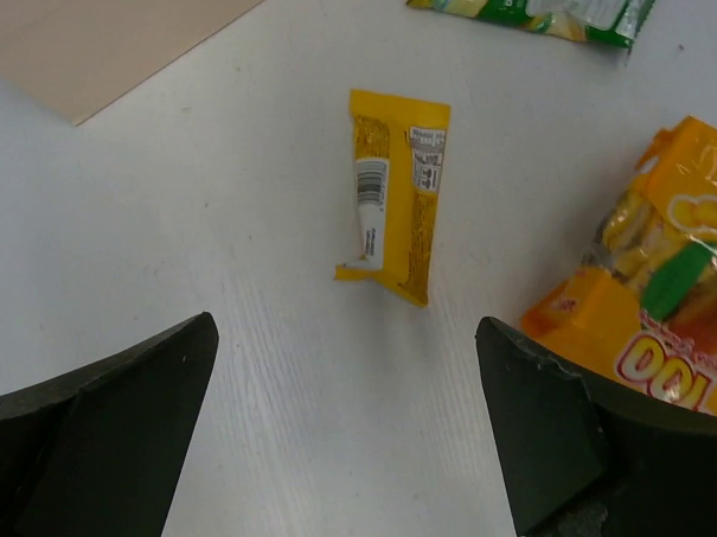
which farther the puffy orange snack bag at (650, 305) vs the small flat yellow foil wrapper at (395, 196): small flat yellow foil wrapper
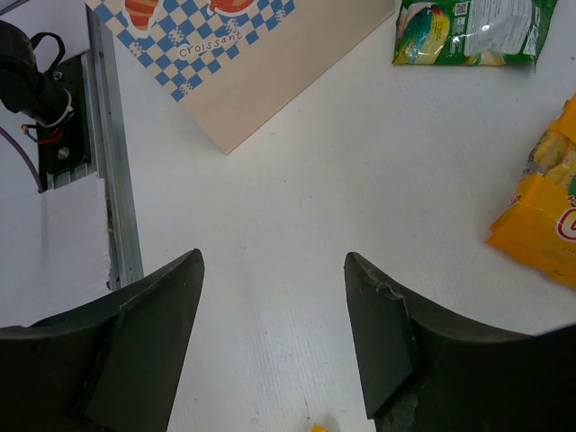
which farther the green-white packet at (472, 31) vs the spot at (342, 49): spot at (342, 49)
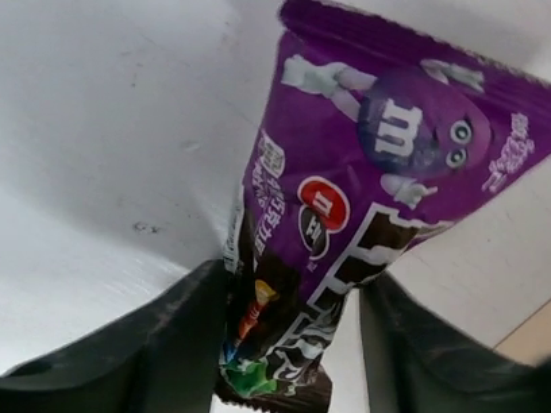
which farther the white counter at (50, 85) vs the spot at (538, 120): white counter at (50, 85)
